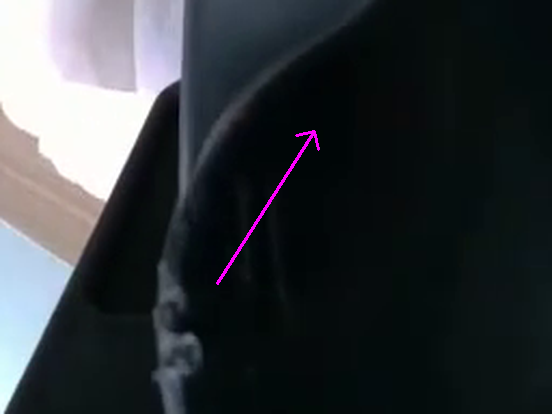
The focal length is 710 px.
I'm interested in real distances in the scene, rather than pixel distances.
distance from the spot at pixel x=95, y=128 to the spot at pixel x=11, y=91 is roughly 4.1 cm
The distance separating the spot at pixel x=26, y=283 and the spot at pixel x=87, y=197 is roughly 104.9 cm.
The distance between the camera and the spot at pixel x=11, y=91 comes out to 29.2 cm.
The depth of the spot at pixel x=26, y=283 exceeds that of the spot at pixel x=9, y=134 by 94.9 cm.
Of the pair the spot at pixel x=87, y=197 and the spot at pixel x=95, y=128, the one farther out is the spot at pixel x=87, y=197.
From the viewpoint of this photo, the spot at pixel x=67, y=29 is 35.1 cm away.
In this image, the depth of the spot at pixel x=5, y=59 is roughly 29.3 cm.
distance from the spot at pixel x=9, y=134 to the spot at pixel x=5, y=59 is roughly 11.5 cm
